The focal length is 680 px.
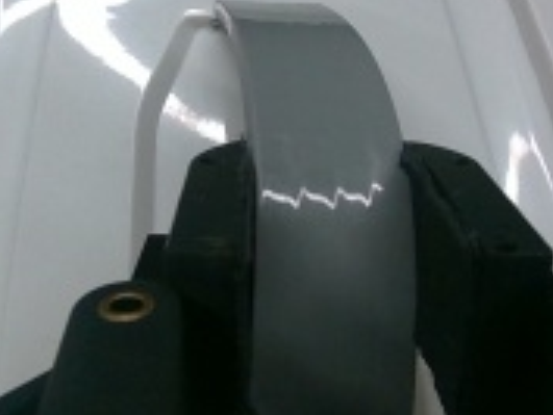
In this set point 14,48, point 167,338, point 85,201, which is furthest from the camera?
point 14,48

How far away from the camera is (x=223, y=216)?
81 millimetres

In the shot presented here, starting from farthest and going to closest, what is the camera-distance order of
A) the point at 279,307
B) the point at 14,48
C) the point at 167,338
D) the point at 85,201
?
the point at 14,48 > the point at 85,201 > the point at 279,307 > the point at 167,338

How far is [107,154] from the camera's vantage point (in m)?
0.155

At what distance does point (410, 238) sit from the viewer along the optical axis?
9.0 cm

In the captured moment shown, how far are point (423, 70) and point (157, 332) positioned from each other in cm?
12.5

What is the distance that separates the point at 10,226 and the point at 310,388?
0.276ft

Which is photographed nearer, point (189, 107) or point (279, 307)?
point (279, 307)

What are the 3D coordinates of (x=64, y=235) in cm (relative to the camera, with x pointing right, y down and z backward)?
(-4.4, 0.6, -14.2)

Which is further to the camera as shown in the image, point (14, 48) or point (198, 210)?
point (14, 48)

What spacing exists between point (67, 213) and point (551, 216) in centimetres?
10.6

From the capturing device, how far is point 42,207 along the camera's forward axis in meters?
0.146

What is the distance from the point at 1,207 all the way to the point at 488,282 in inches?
4.31

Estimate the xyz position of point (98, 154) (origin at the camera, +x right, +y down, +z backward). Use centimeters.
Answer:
(-4.1, -1.2, -15.5)

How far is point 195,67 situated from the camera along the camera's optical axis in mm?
165

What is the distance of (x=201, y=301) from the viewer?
7.4 cm

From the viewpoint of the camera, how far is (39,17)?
17.1 cm

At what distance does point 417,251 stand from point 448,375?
0.054 ft

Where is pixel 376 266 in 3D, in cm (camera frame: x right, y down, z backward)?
(1.3, 0.7, -8.9)

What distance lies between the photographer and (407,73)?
0.562 ft

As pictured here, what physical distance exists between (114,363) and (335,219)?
0.123 feet

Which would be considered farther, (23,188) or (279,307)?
(23,188)

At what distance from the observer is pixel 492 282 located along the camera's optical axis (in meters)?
0.073
